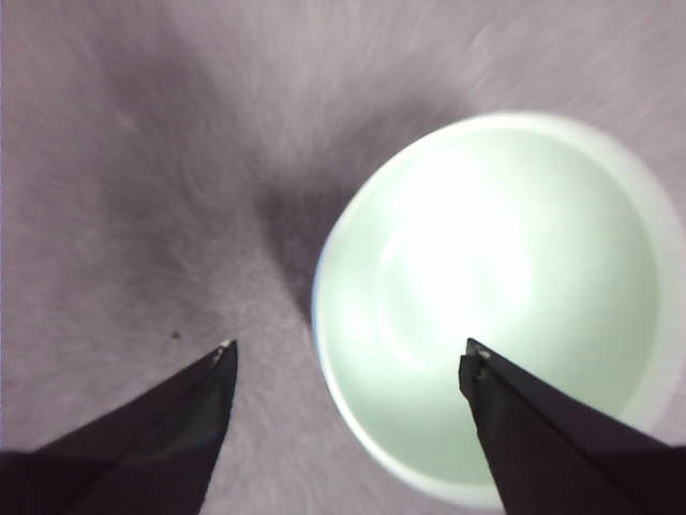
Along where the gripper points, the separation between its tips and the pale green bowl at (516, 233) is 13 cm.
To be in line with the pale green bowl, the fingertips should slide 8 cm right.
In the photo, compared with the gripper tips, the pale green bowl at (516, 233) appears higher.
